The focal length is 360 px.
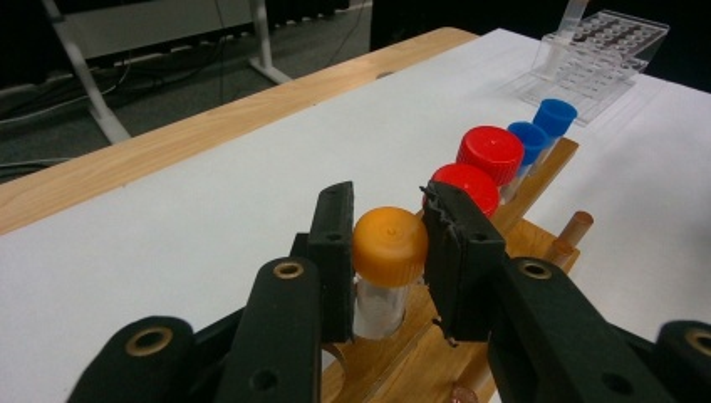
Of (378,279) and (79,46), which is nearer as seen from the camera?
(378,279)

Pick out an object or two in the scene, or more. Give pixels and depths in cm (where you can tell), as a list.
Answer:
- clear plastic rack (599, 54)
- orange-capped tube (389, 247): 8.6 cm

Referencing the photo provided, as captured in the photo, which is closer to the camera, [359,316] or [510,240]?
[359,316]

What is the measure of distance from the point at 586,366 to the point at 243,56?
2177mm

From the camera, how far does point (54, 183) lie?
0.319 meters

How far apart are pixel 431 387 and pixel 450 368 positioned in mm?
14

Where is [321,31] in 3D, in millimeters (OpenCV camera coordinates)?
(-209, -1082, 2305)

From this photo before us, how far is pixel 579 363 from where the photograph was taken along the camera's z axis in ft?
0.161

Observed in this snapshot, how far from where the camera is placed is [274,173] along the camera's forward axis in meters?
0.311

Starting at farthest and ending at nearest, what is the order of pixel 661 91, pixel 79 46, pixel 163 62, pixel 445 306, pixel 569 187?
1. pixel 163 62
2. pixel 79 46
3. pixel 661 91
4. pixel 569 187
5. pixel 445 306

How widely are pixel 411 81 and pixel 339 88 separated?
0.093m

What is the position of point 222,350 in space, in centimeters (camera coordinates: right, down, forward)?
(-2.5, 2.8, 6.7)

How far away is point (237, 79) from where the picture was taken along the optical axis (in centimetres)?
176.5

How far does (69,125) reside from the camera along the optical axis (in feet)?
4.727

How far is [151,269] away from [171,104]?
5.137 ft

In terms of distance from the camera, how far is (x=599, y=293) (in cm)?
23.7

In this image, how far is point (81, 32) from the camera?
129.0 cm

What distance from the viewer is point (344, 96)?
0.415 meters
